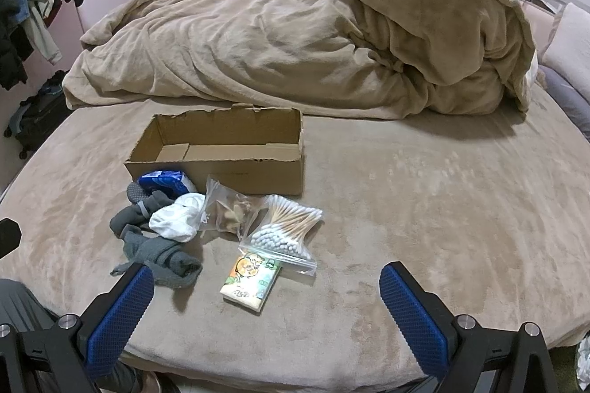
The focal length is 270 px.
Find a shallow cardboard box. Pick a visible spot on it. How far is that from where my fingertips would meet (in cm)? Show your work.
Where the fingertips would meet: pixel (269, 259), depth ≈ 12.9 cm
Shallow cardboard box: pixel (250, 148), depth ≈ 44.9 cm
Ahead = object depth − fingertip depth = 44.9 − 12.9 = 32.0 cm
Right of the fingertips ≈ -2.9 cm
Down from the fingertips ≈ -9.5 cm
Total distance = √(ahead² + right² + down²) = √(32.0² + (-2.9)² + (-9.5)²) = 33.5 cm
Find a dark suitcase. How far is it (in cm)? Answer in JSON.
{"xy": [40, 113], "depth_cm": 106.8}
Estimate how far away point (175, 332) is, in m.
0.270
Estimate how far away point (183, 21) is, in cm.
55.1
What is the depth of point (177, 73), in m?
0.540
